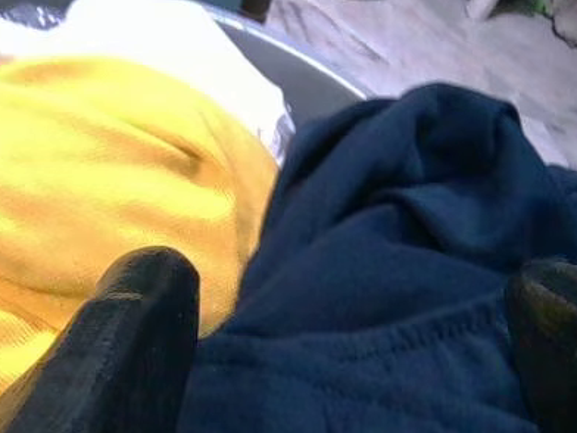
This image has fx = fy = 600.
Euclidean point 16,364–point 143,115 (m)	0.075
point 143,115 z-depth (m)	0.170
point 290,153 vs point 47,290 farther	point 290,153
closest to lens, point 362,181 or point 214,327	point 214,327
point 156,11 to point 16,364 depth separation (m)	0.122
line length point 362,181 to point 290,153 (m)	0.029
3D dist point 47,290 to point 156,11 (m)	0.149
